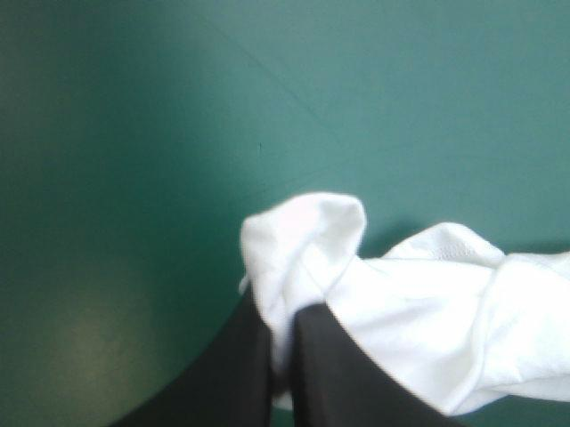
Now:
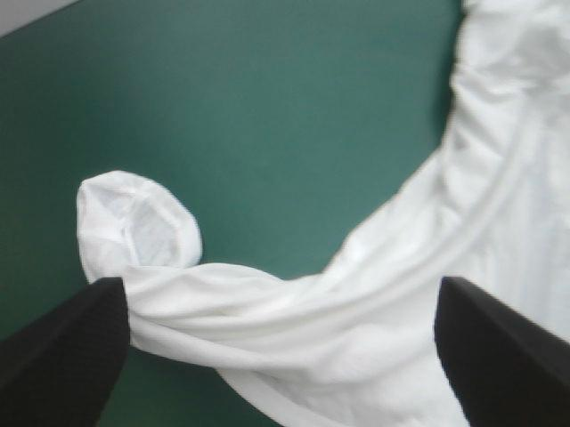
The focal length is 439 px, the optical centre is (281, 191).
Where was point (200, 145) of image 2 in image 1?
out of view
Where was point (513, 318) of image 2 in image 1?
on the gripper
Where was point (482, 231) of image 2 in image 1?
out of view
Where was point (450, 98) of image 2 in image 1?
out of view
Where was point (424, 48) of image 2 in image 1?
out of view
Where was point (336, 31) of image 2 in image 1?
out of view
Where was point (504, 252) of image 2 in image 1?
out of view
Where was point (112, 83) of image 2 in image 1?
out of view
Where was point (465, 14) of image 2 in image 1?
out of view
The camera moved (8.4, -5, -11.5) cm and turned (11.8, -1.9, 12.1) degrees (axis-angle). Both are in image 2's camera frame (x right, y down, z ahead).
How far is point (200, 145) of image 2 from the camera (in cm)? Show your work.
Match in image 1: out of view, so can't triangulate
Depth ≈ 39.1 cm
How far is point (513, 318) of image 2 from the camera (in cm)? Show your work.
Match in image 1: it moves with the camera, so can't triangulate
Depth ≈ 9.4 cm
